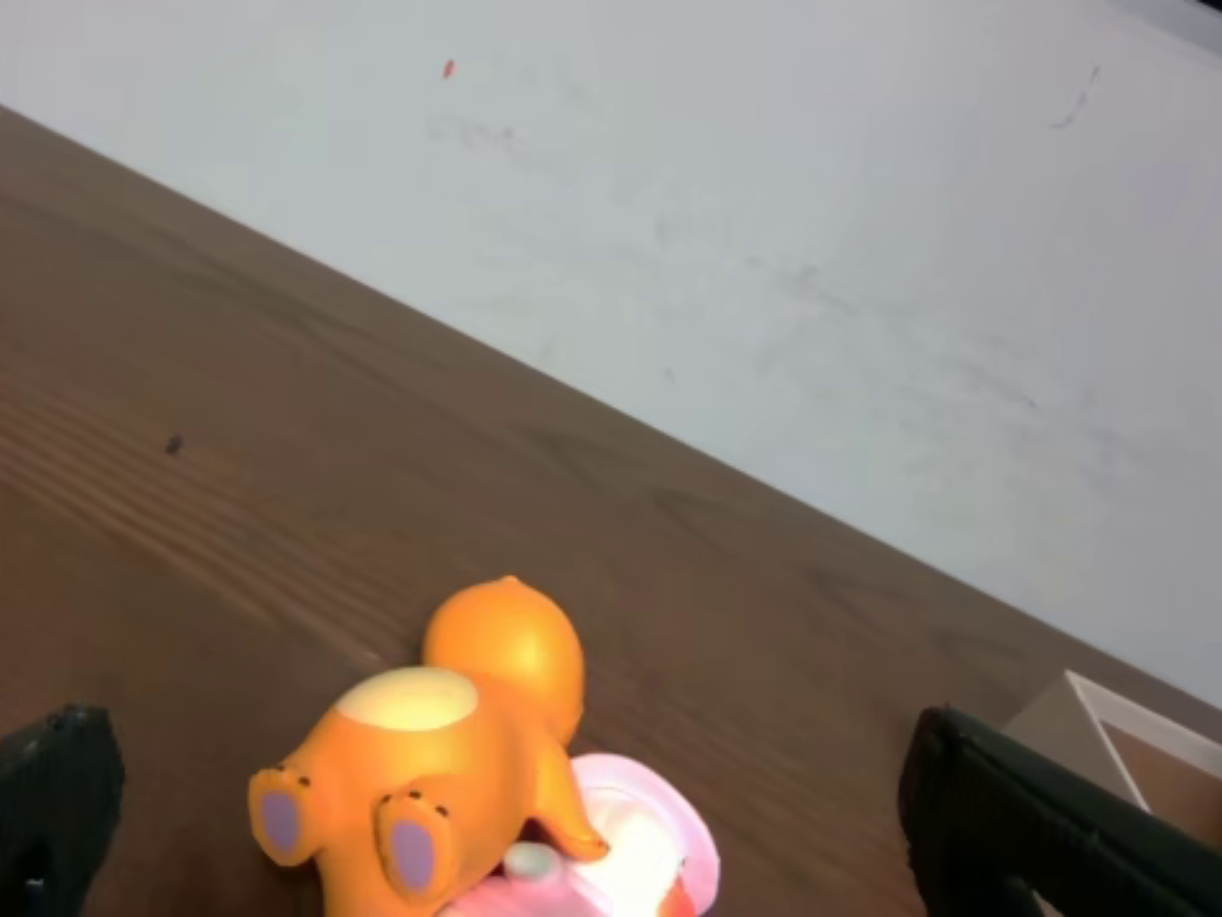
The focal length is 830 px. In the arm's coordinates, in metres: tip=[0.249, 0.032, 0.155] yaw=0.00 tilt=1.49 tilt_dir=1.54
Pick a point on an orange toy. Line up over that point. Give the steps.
Orange toy: pixel (421, 775)
Spot straight below the gripper: below the image
Offset right in the image: about 0.022 m
Offset up in the image: about 0.075 m
Image right, in the arm's axes = (cos(yaw), sin(yaw)) = (cos(0.00), sin(0.00)) = (1.000, 0.000)
Image up, in the arm's axes = (-sin(yaw), cos(yaw)) = (0.000, 1.000)
Move = offset right * image right + offset up * image up = 0.022 * (1.000, 0.000) + 0.075 * (0.000, 1.000) = (0.022, 0.075) m
Target = tip + move = (0.249, 0.032) + (0.022, 0.075) = (0.271, 0.107) m
Distance to move = sqrt(0.022^2 + 0.075^2) = 0.078 m
Lined up already (within 0.02 m)? 0.078 >= 0.02, so no
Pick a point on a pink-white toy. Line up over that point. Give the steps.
Pink-white toy: pixel (653, 880)
Spot straight below the gripper: below the image
Offset right in the image: about 0.099 m
Offset up in the image: about 0.076 m
Image right, in the arm's axes = (cos(yaw), sin(yaw)) = (cos(0.00), sin(0.00)) = (1.000, 0.000)
Image up, in the arm's axes = (-sin(yaw), cos(yaw)) = (0.000, 1.000)
Move = offset right * image right + offset up * image up = 0.099 * (1.000, 0.000) + 0.076 * (0.000, 1.000) = (0.099, 0.076) m
Target = tip + move = (0.249, 0.032) + (0.099, 0.076) = (0.348, 0.108) m
Distance to move = sqrt(0.099^2 + 0.076^2) = 0.125 m
Lined up already (within 0.02 m)? 0.125 >= 0.02, so no
